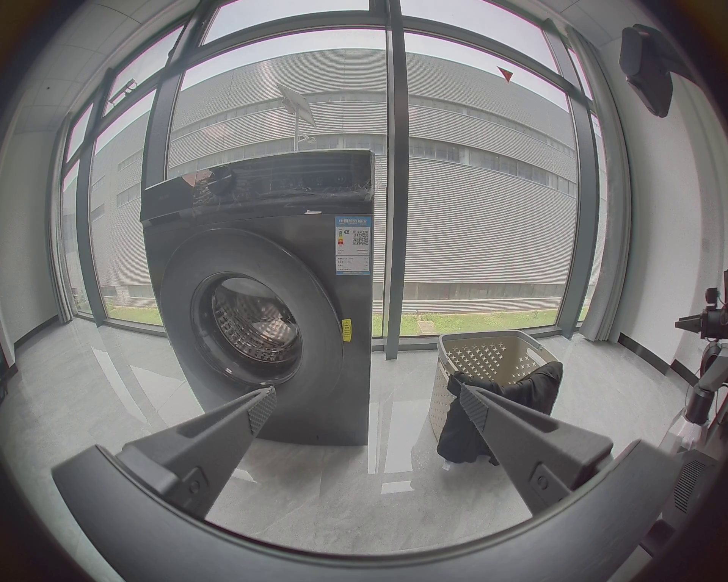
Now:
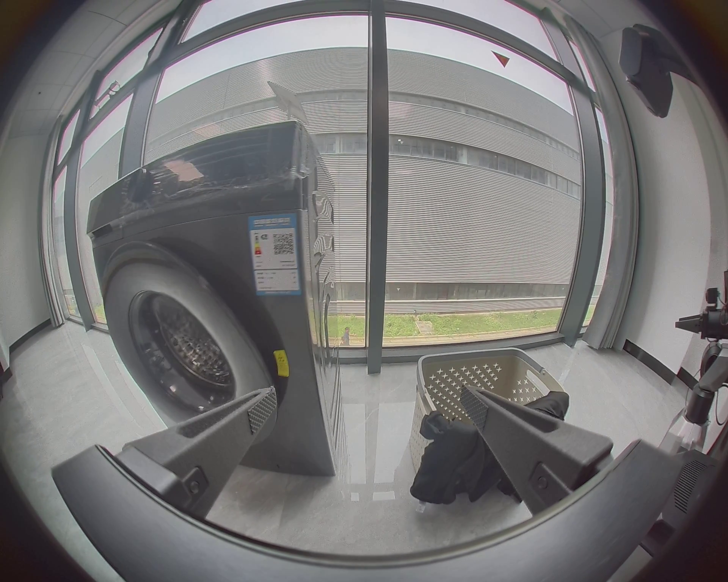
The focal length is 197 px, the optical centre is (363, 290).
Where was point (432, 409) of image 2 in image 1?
[456, 370]
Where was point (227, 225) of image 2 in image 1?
[316, 221]
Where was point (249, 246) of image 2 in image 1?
[333, 238]
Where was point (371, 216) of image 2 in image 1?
[392, 216]
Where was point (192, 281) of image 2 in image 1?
[285, 263]
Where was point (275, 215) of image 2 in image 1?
[355, 217]
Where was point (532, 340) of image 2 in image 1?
[532, 332]
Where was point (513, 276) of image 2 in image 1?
[513, 273]
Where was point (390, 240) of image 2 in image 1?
[406, 240]
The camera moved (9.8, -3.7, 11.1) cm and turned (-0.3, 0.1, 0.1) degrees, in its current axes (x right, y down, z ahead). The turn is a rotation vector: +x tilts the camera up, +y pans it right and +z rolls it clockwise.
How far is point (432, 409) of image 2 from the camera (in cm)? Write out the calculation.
Match in image 1: (456, 370)
Lens distortion: too large to triangulate
Depth by eye ≈ 35.0 cm
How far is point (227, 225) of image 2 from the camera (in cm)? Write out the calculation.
Match in image 1: (316, 221)
Lens distortion: too large to triangulate
Depth by eye ≈ 22.6 cm
